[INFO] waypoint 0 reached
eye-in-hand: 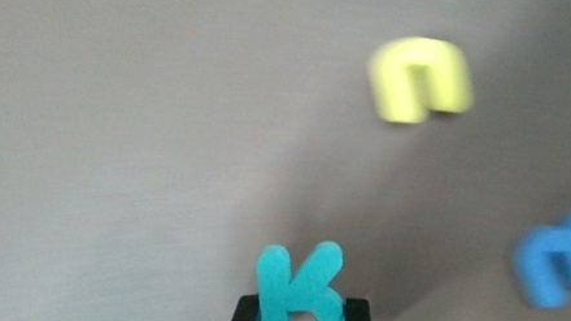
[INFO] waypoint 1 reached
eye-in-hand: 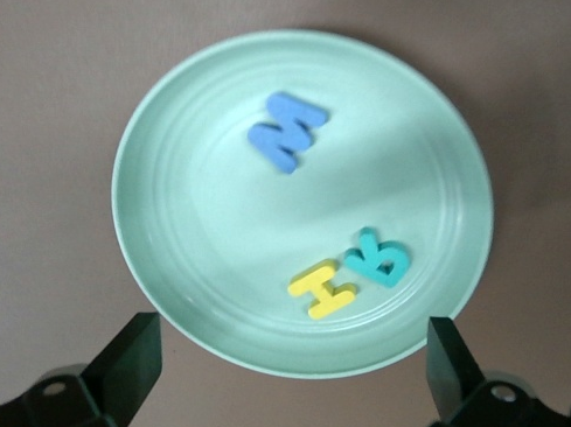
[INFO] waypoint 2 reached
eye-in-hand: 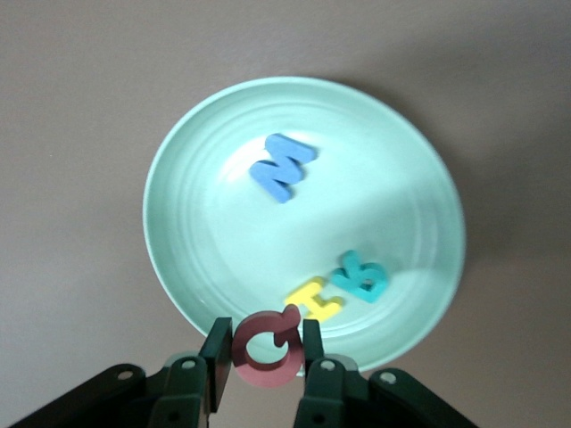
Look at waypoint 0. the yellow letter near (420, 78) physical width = 3.2cm.
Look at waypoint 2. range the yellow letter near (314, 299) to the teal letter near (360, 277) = 3.7cm.
